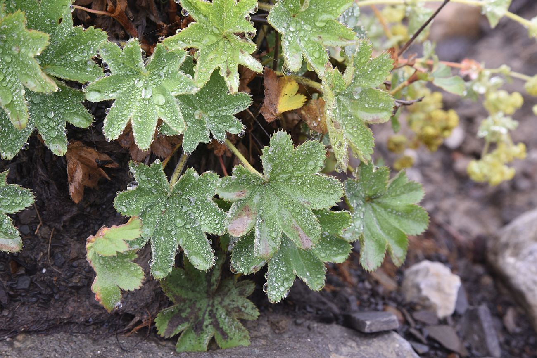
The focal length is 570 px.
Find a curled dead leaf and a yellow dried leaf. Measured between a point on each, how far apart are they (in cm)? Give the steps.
Curled dead leaf: pixel (85, 168), depth: about 19.9 cm
Yellow dried leaf: pixel (279, 96), depth: about 20.3 cm
Gap in the image plane: about 7.3 cm
Depth gap = 20.3 - 19.9 = 0.4 cm
Distance = sqrt(gap in the image plane^2 + depth gap^2) = sqrt(7.3^2 + 0.4^2) = 7.3 cm
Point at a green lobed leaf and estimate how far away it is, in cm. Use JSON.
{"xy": [356, 103], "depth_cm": 20.4}
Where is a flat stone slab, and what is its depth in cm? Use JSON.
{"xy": [374, 321], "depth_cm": 22.9}
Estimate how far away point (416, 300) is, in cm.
28.6
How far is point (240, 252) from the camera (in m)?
0.195
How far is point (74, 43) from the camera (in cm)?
18.3
